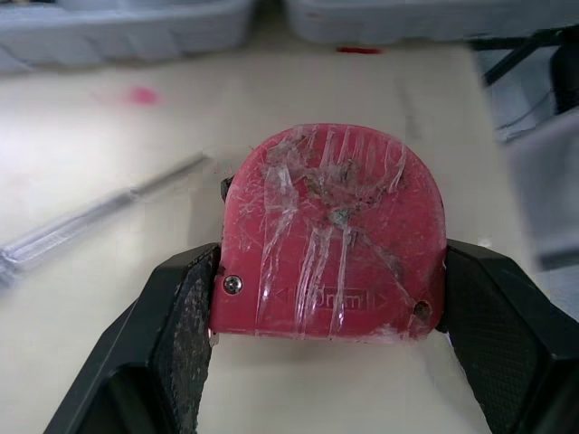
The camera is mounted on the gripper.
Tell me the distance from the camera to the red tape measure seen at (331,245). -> 3.4in
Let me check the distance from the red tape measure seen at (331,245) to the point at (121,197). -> 2.8in
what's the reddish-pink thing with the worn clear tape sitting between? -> the two black gripper jaws
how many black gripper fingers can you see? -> two
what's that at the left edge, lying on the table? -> a clear, thin plastic stick-like thing
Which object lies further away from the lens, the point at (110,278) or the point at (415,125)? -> the point at (415,125)
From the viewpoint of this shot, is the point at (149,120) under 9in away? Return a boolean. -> true
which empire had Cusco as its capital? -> the Inca Empire
